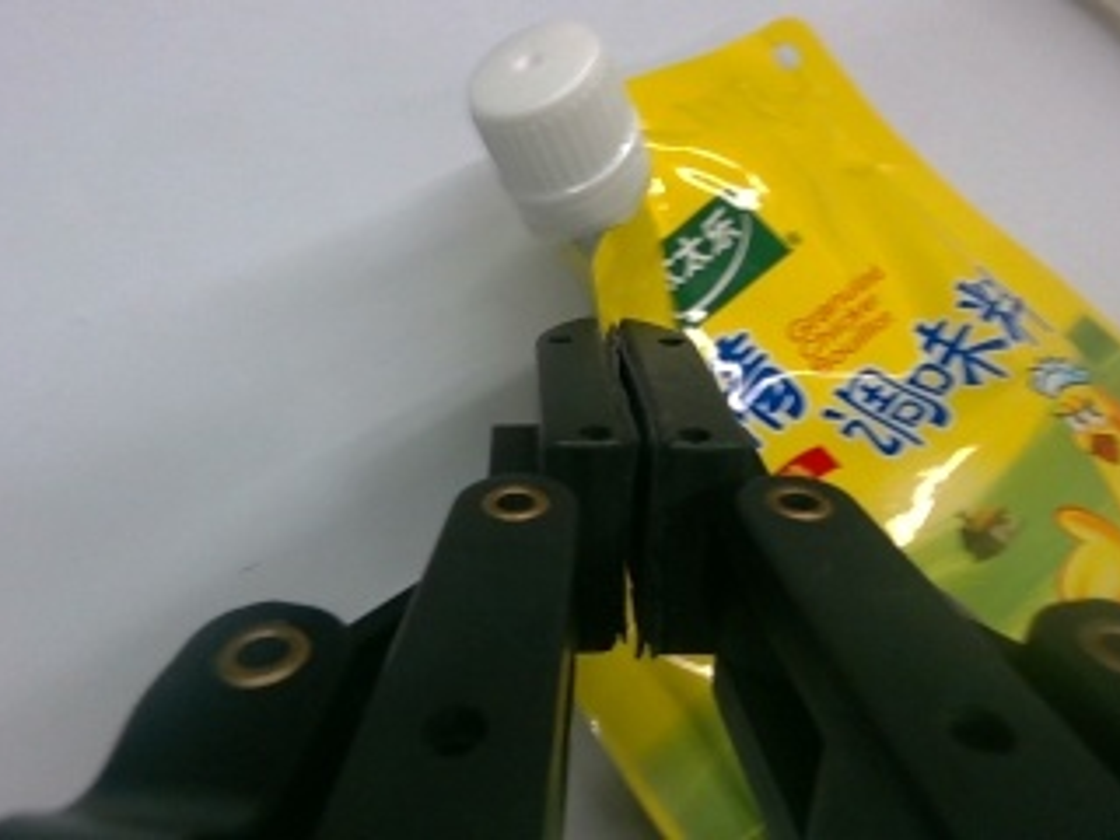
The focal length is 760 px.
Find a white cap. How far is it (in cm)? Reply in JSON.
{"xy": [547, 96], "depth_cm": 9.8}
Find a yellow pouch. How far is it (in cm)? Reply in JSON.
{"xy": [932, 383], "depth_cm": 13.9}
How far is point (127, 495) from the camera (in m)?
0.119
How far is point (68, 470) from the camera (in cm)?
11.9
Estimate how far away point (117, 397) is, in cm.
12.6
